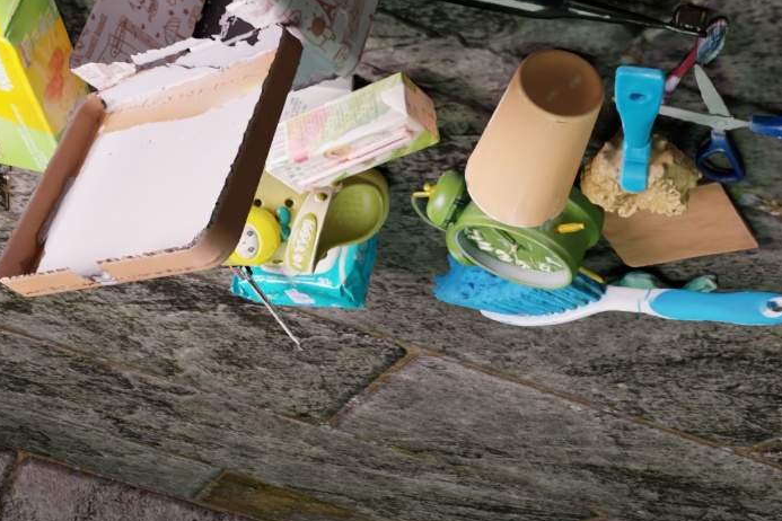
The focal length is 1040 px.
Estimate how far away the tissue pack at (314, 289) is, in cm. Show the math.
Opposite edges: (230, 288), (376, 249)
Real size across the view: about 13.9 cm
Size in pixels = sqrt((376 - 230)^2 + (288 - 249)^2) = 151 px
Distance = focal length * real size / size in pixels = 1040 * 13.9 / 151 = 95.7 cm
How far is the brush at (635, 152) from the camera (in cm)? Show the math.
Opposite edges: (629, 66), (629, 217)
Real size across the view: about 9.5 cm
Size in pixels = 217 - 66 = 151 px
Distance = focal length * real size / size in pixels = 1040 * 9.5 / 151 = 65.4 cm
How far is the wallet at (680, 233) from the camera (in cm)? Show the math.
Opposite edges: (603, 237), (739, 214)
Real size across the view: about 11.0 cm
Size in pixels = sqrt((739 - 603)^2 + (237 - 214)^2) = 138 px
Distance = focal length * real size / size in pixels = 1040 * 11.0 / 138 = 82.9 cm
